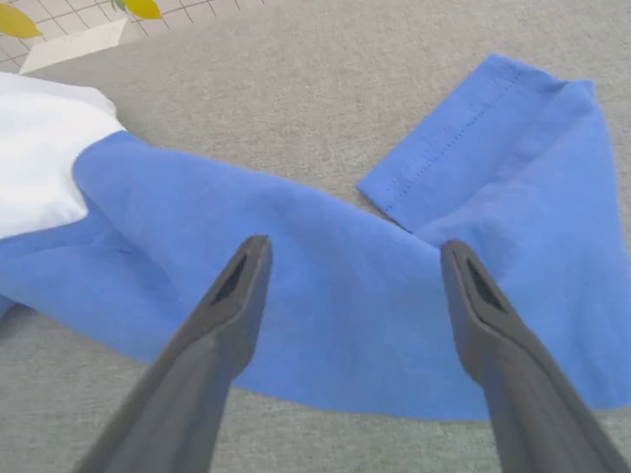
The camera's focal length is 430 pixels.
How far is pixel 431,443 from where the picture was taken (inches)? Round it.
about 5 inches
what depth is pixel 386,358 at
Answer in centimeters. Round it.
about 14 centimeters
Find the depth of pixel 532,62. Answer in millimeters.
about 204 millimeters
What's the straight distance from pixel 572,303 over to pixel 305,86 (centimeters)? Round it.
about 17 centimeters
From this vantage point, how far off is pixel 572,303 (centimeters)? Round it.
about 13 centimeters
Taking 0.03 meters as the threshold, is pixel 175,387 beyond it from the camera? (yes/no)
yes
